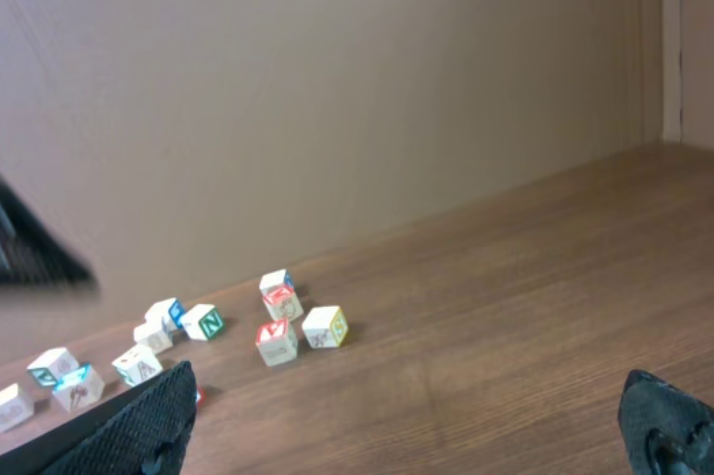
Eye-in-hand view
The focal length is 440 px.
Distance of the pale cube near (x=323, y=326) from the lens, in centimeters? 42.3cm
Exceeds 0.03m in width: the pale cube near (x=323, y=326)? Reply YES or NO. YES
